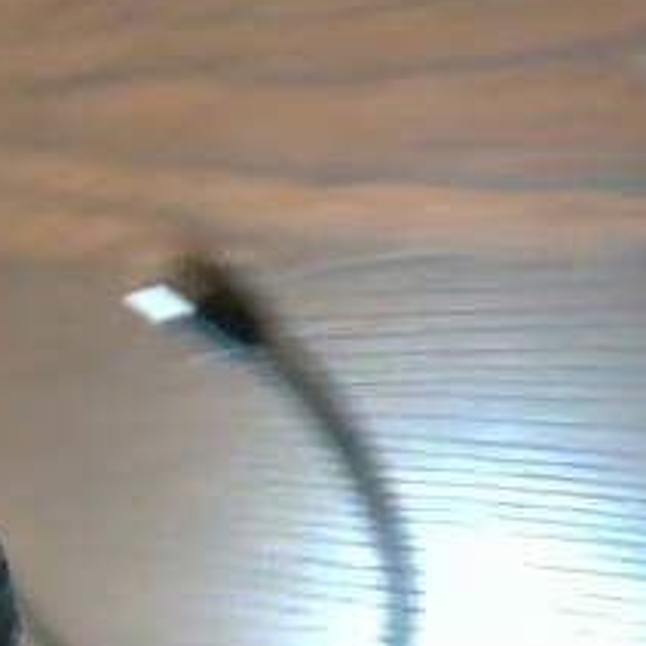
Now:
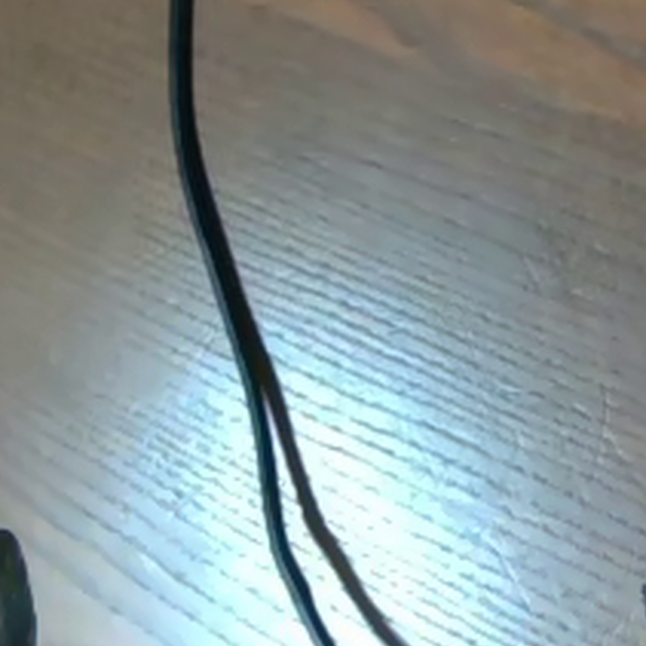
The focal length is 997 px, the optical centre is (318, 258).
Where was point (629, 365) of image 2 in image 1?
[165, 425]
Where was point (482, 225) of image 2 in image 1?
[42, 360]
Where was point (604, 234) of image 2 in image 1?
[112, 335]
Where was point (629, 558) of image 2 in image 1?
[228, 574]
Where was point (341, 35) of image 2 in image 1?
out of view
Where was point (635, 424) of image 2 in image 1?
[187, 467]
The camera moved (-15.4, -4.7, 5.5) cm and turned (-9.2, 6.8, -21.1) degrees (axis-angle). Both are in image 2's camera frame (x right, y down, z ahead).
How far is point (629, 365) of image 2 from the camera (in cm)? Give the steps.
In image 1: (165, 425)
Lens distortion: small
With the camera's turn undone = (165, 425) rotated by (9.2, -6.8, 21.1) degrees = (23, 180)
Parallax in x = 23 - 629 = -606 px
Pixels from centre = 23 - 318 = -295 px
Depth = (focal length * move right - pixels from centre * move ahead) / parallax = (997 * (-15.4) - (-295) * 5.5) / (-606) = (-15353.8 - (-1622.5)) / (-606) = -13731.3 / (-606) = 22.7 cm
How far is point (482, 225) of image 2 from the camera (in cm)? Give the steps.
In image 1: (42, 360)
Lens distortion: small
With the camera's turn undone = (42, 360) rotated by (9.2, -6.8, 21.1) degrees = (-79, 70)
Parallax in x = -79 - 482 = -561 px
Pixels from centre = -79 - 318 = -397 px
Depth = (focal length * move right - pixels from centre * move ahead) / parallax = (997 * (-15.4) - (-397) * 5.5) / (-561) = (-15353.8 - (-2183.5)) / (-561) = -13170.3 / (-561) = 23.5 cm
